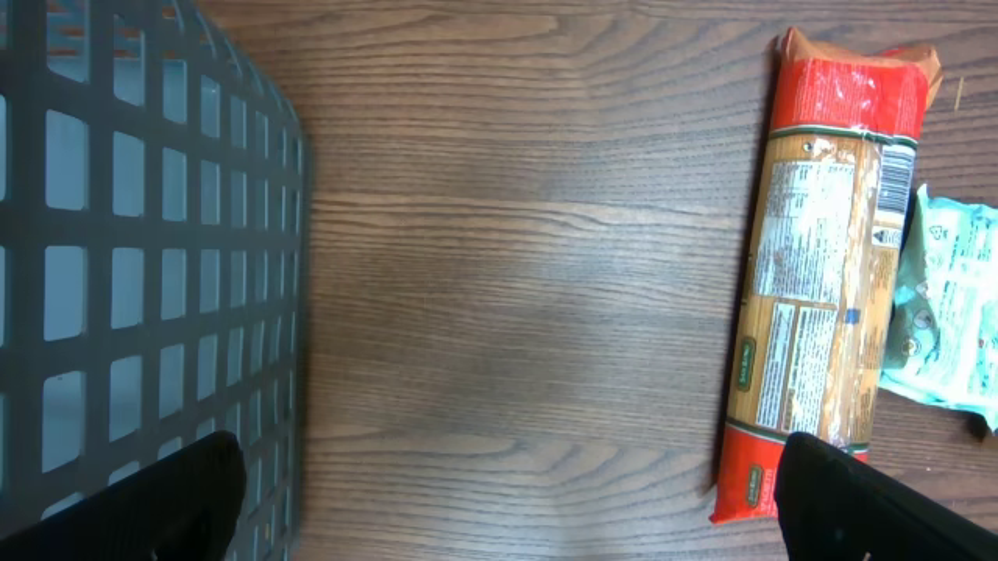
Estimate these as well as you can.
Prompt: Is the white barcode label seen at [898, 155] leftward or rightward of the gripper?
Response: right

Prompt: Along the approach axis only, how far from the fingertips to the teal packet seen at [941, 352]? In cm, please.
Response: 17.4 cm

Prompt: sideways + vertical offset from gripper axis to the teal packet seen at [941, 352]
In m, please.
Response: right 0.257 m, down 0.093 m

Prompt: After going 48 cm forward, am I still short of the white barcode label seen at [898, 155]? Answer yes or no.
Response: no

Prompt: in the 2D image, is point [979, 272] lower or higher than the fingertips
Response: higher

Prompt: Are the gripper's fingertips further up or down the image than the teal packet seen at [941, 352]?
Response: down

